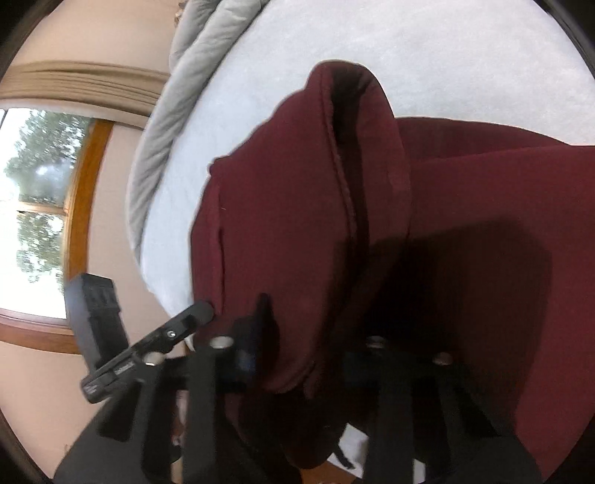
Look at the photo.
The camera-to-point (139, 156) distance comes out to 52.2 centimeters.
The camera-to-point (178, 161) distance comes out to 49.4 centimeters.
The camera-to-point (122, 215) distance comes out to 102.7 centimeters.
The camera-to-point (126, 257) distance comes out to 108.2 centimeters.
